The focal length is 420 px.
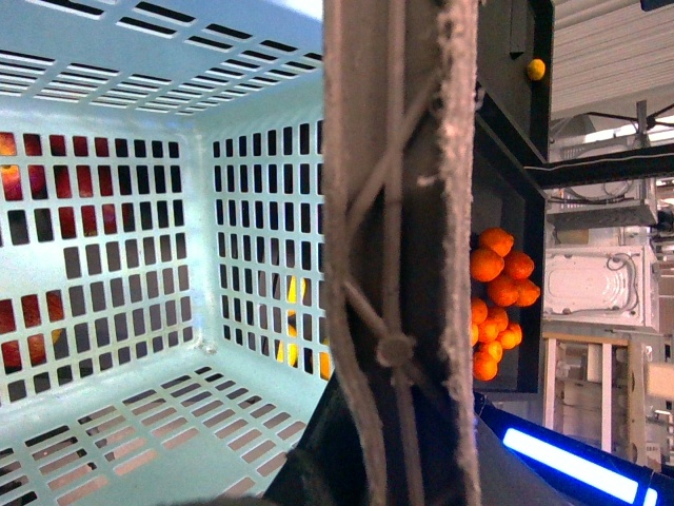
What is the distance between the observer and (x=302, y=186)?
0.934 feet

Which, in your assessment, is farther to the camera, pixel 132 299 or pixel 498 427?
pixel 498 427

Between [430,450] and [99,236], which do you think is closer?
[430,450]

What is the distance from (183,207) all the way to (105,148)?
7.0 centimetres

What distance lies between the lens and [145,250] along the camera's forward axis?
32.2cm

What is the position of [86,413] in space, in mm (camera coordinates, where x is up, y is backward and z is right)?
(-107, -287, -172)

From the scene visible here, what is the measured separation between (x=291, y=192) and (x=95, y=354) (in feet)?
0.601

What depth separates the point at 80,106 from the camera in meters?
0.267

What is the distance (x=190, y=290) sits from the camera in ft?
1.151

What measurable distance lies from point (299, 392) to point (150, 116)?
0.228 m

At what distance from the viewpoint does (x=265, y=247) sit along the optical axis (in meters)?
0.319

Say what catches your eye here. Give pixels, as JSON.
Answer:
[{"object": "brown handle", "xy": [395, 264]}]

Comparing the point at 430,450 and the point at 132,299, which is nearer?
the point at 430,450

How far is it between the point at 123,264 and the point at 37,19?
0.671 feet

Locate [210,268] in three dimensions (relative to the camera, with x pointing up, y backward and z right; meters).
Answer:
(-0.008, -0.358, -0.108)

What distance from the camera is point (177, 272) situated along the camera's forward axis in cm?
34.1

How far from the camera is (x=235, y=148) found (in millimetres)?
317

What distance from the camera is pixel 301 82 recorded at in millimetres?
247
